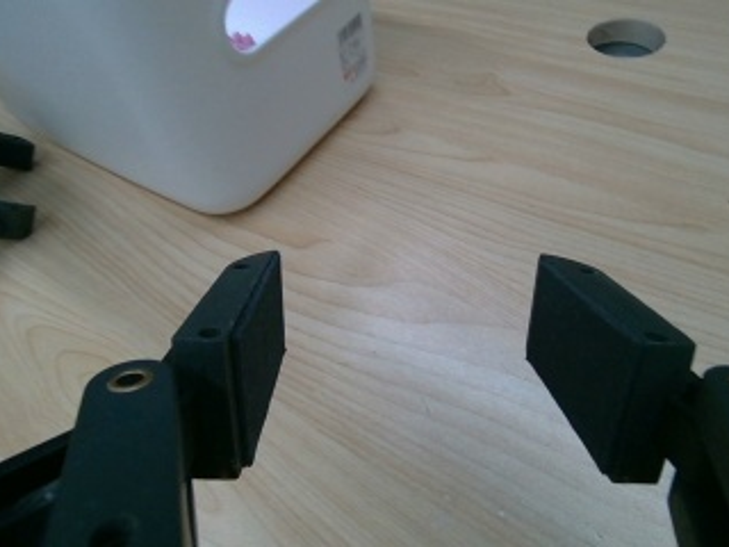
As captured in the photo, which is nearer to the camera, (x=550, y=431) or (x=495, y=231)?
(x=550, y=431)

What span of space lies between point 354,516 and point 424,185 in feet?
0.576

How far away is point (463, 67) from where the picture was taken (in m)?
0.345

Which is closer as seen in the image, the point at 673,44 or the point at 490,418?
the point at 490,418

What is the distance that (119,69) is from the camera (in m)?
0.204

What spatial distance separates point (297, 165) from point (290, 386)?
5.80 inches

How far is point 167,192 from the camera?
290mm

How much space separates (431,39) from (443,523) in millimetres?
330

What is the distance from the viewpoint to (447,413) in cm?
20.4

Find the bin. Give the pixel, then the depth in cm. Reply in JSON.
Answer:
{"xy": [167, 94], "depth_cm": 21.4}

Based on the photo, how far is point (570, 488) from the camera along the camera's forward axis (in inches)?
7.10

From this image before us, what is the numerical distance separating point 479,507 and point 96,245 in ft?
0.833

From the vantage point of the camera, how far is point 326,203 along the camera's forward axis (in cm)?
28.5

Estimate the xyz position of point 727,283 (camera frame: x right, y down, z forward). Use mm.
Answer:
(162, 5, 219)

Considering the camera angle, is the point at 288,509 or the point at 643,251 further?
the point at 643,251

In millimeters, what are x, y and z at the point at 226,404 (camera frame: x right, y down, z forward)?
(-21, 20, 74)

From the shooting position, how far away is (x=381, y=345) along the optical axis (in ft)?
0.743

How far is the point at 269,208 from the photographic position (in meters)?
0.290
